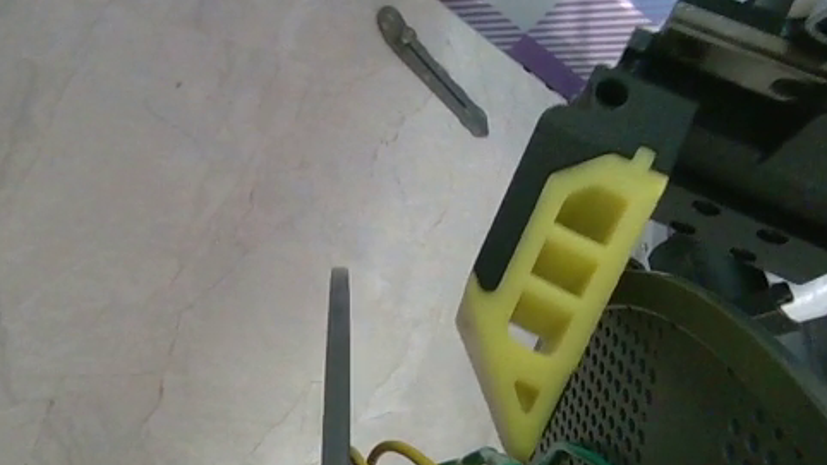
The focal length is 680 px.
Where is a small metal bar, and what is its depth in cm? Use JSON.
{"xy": [433, 71], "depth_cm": 56.8}
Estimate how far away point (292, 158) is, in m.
0.460
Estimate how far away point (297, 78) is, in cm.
49.4
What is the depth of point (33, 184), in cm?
36.5
